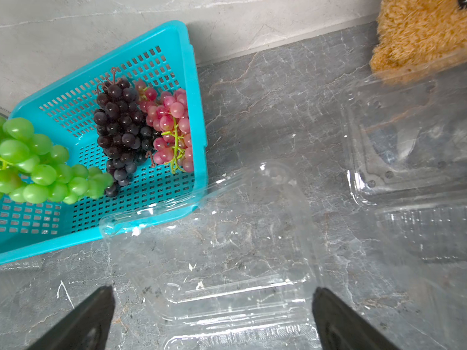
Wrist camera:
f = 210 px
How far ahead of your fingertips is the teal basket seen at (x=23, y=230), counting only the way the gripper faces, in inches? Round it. Approximately 8 inches.
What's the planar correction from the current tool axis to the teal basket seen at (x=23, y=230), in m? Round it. Move the gripper 0.31 meters to the left and 0.13 meters down.
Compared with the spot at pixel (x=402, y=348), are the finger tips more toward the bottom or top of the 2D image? The finger tips are closer to the top edge than the spot at pixel (x=402, y=348).
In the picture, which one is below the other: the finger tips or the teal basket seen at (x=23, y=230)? In the picture, the finger tips are below the teal basket seen at (x=23, y=230).
